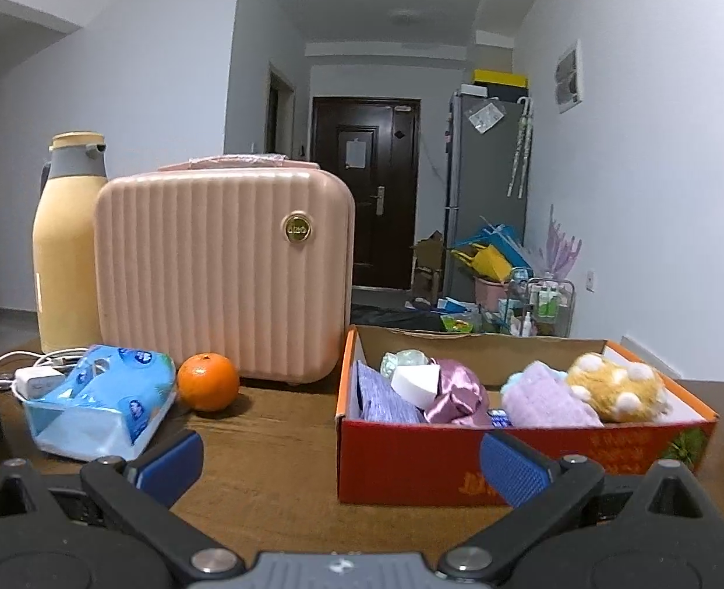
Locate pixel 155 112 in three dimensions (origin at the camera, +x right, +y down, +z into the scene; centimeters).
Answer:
(-132.8, -121.6, 245.3)

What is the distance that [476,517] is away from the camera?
0.267m

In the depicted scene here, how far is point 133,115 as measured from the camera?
246.4cm

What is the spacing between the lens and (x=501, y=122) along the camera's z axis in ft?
8.904

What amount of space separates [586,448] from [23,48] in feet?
14.147

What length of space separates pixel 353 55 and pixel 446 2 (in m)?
1.411

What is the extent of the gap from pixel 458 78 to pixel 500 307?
2978 millimetres

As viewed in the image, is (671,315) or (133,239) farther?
(671,315)

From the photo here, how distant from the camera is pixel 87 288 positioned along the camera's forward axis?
48.2cm

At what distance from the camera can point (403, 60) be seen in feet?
13.580

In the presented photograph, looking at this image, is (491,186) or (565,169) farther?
(491,186)

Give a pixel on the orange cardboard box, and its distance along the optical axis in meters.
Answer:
(409,464), 0.268 meters

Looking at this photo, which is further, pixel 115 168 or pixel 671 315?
pixel 115 168

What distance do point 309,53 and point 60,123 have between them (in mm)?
2615

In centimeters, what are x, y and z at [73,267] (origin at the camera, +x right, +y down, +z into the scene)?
(-36.6, -4.0, 46.8)

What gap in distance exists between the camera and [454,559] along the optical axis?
5.7cm

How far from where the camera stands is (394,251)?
185.32 inches

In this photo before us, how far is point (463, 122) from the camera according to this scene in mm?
2747
